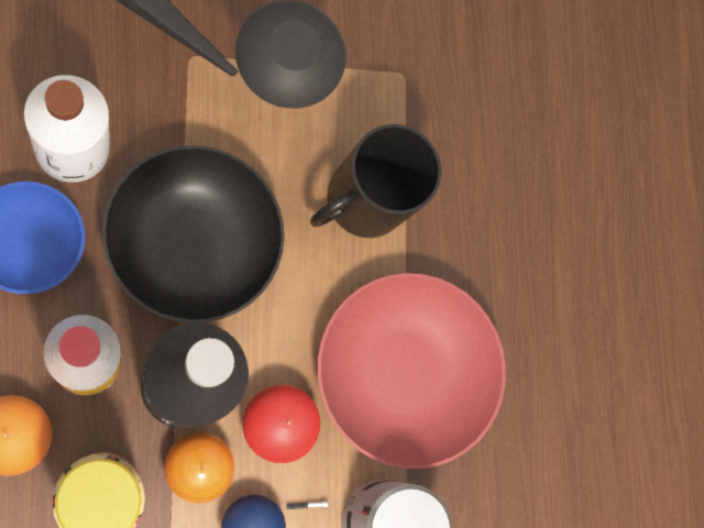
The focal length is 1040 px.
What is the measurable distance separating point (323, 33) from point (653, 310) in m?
0.451

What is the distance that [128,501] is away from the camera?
775mm

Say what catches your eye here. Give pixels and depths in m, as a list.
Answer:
- mug (385, 178): 1.014 m
- bowl (193, 233): 0.964 m
- jar (99, 494): 0.772 m
- bolt (308, 505): 0.943 m

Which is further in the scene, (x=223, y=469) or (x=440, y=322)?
(x=440, y=322)

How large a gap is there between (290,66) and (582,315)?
39.9cm

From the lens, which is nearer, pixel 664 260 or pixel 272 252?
pixel 272 252

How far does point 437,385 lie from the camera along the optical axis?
0.991 m

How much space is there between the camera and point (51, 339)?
2.630ft

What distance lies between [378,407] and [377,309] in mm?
92

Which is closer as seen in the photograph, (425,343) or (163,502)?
(163,502)

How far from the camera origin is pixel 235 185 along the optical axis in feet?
3.167

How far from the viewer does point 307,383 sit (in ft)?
3.178

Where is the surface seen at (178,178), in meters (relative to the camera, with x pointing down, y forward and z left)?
(-0.079, 0.960, 0.161)

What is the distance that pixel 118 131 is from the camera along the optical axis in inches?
38.20

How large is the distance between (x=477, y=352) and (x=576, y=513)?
18.6 centimetres

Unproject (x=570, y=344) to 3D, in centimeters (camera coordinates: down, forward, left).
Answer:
(8.0, 103.3, -21.7)

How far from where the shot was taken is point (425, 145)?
36.32 inches

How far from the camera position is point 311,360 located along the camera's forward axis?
973 millimetres
